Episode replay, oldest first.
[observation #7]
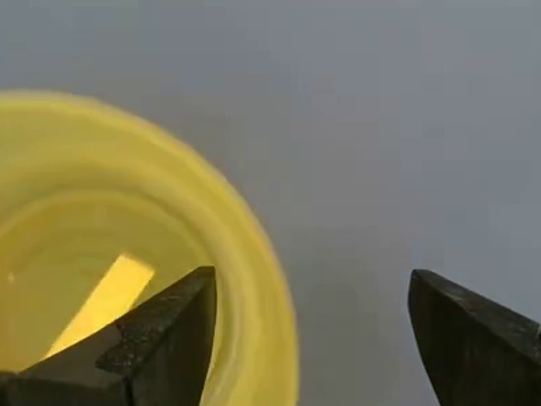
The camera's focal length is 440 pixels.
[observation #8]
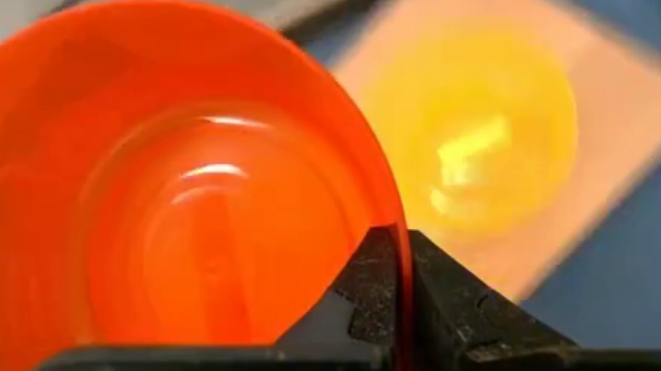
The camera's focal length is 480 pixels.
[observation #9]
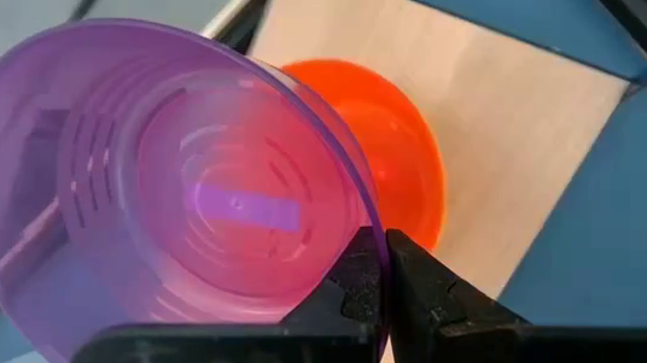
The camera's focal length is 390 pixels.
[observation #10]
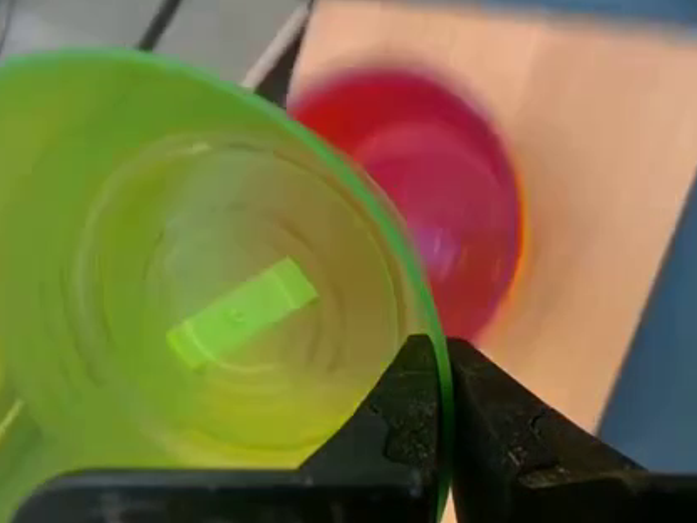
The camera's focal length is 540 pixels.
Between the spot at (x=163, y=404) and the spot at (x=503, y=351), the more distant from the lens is the spot at (x=503, y=351).
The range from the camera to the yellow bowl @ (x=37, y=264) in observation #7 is one hundred forty-three millimetres.
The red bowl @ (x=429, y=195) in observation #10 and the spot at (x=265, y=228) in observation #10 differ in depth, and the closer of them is the spot at (x=265, y=228) in observation #10.
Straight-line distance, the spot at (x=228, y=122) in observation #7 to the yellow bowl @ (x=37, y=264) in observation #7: seventy-nine millimetres.
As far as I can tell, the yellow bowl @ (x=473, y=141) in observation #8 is two hundred eighty-seven millimetres from the camera.
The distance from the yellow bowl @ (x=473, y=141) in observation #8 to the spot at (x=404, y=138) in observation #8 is forty-three millimetres.
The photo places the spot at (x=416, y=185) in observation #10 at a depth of two hundred thirty-two millimetres.
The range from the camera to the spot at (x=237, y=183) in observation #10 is one hundred thirty-seven millimetres.
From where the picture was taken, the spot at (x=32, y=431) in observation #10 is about one hundred forty-eight millimetres away.
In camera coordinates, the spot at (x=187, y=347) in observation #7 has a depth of eighty millimetres.
